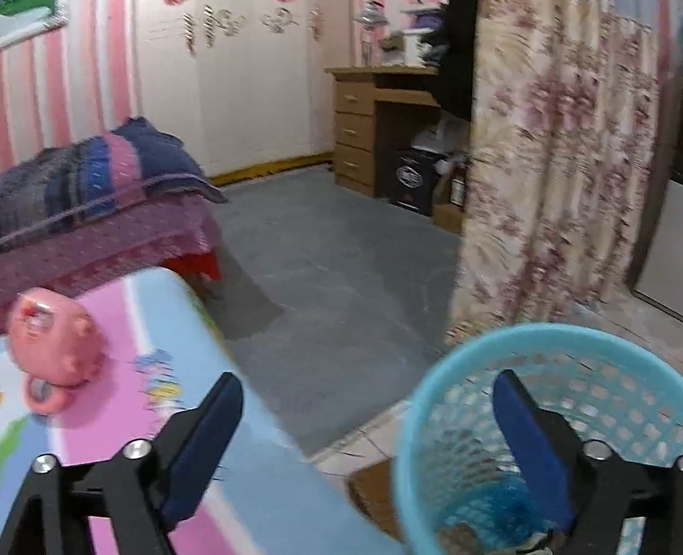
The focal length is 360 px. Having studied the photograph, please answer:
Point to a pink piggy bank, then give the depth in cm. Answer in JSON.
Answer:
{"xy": [54, 337], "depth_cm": 21.1}

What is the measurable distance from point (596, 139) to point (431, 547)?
85.4 centimetres

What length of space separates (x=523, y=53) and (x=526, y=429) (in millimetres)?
616

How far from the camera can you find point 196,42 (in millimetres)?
1798

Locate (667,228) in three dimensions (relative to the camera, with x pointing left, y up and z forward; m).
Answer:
(-1.167, 0.184, 0.906)

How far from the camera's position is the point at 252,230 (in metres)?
1.698

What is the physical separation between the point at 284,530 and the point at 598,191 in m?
0.948

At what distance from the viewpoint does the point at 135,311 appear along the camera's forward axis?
0.319 m

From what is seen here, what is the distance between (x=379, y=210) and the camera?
1855 mm

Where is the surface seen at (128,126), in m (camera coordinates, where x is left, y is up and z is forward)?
(1.408, 0.983, 1.932)

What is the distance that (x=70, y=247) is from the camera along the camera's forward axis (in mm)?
781

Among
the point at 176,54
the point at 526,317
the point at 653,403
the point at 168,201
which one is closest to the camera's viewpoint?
the point at 653,403

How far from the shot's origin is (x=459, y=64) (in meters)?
1.101

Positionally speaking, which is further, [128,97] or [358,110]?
[128,97]

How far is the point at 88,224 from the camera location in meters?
0.790

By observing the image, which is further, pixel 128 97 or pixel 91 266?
pixel 128 97

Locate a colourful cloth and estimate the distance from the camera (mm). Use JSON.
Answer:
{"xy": [96, 431], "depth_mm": 204}

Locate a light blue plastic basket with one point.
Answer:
(678, 419)

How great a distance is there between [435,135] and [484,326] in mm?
1337

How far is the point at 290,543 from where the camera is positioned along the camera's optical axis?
153 mm
